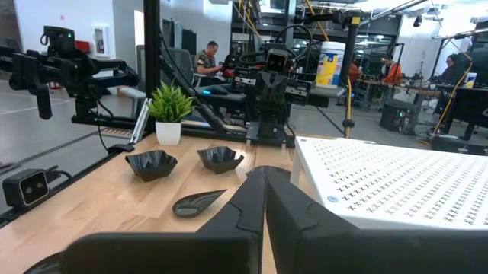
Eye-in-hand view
What would you say the width of the glossy black polygonal mini plate @ [153, 164] is in cm?
8.6
How far from the camera would you say the glossy black polygonal mini plate @ [153, 164] is in cm?
50.5
